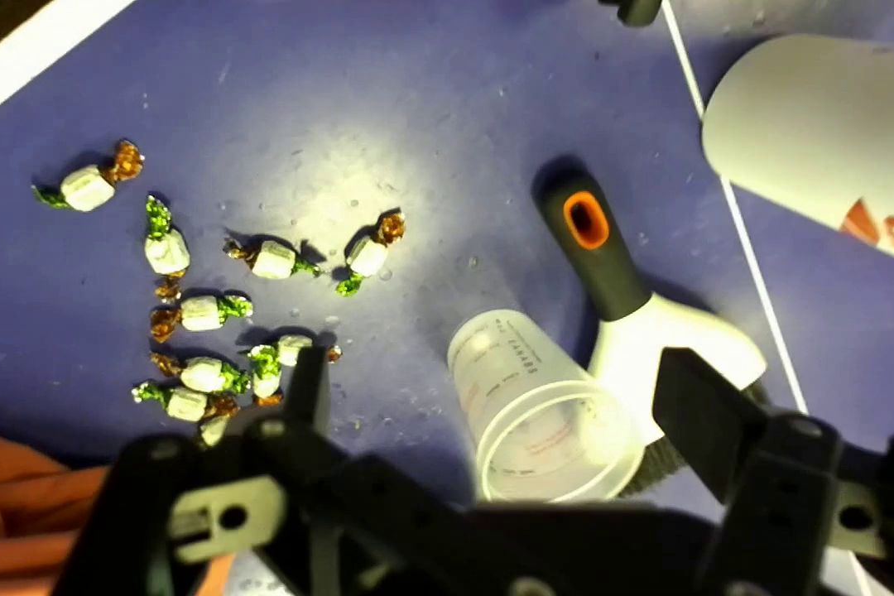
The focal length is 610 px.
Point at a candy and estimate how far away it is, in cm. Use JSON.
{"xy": [85, 189], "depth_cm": 30.9}
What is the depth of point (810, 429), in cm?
11.4
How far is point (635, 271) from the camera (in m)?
0.38
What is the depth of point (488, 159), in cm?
35.6
